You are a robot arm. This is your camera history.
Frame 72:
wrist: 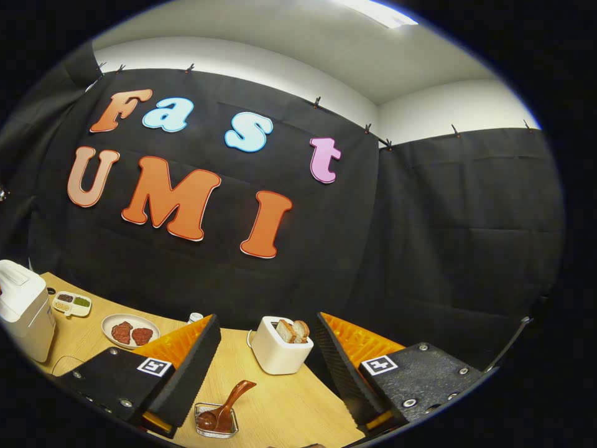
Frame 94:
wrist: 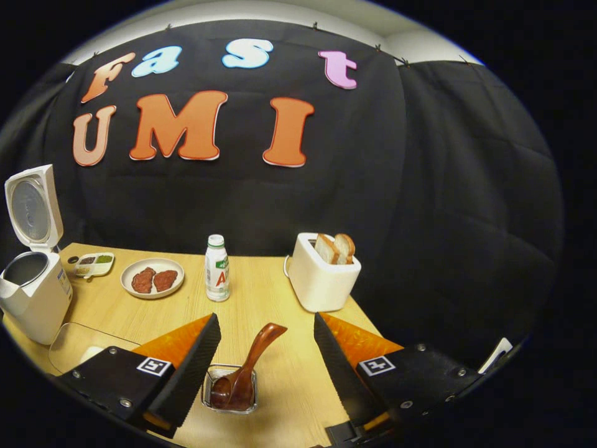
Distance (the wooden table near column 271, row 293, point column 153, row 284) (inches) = 14.1
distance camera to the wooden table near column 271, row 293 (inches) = 21.2
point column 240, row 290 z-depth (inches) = 20.8
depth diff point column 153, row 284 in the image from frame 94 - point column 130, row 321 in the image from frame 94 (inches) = 5.9
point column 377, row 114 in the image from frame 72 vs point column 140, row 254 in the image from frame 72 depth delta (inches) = 57.7
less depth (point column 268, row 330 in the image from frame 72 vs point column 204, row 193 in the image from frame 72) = point column 268, row 330 in the image from frame 72
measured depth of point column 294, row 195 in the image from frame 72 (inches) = 35.8
